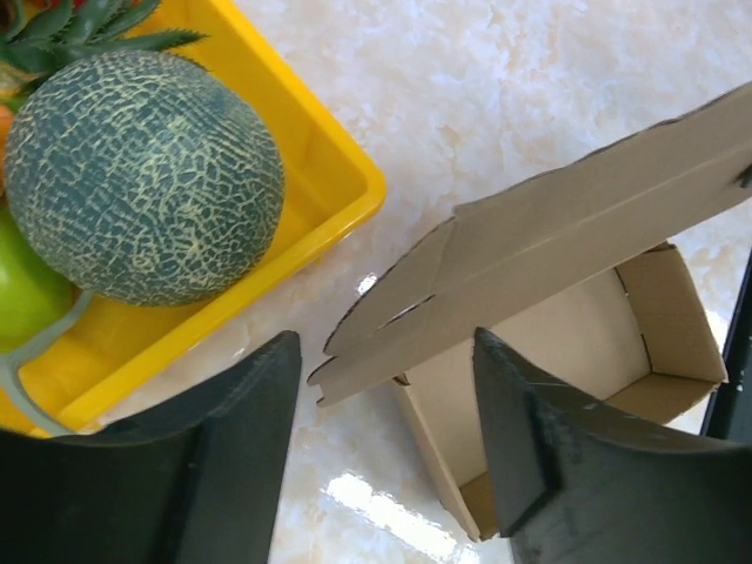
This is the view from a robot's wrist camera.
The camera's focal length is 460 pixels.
**Question:** Which way, left or right, should you tell someone standing in front of the camera and facing it to turn so the box located at <552, 263> is straight ahead?
**Answer:** left

**Question:** Which half of the photo would you search to find the part of the box located at <552, 263>, right or left?
**Answer:** right

